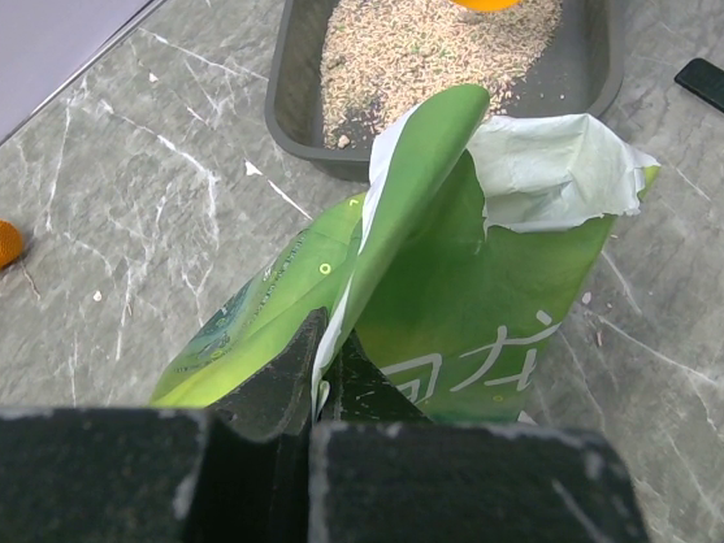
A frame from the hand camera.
Going by depth from the camera, is the surface at (50, 294) the nearer one relative to the surface at (51, 85)?
=> yes
what is distance of the surface at (508, 98) to the camera
Answer in centimetres.
=> about 41.3 centimeters
camera to the surface at (705, 163) longer than camera to the surface at (452, 352)?
=> yes
Depth to the surface at (442, 105), please. Answer in centimetres.
=> about 12.1 centimeters
What is the depth value of the surface at (191, 103)? Answer in centimetres.
=> about 51.2 centimeters
Based on this photo, what's the distance between the surface at (452, 352) and the surface at (442, 105)? Answer in centimetres.
=> about 8.9 centimeters
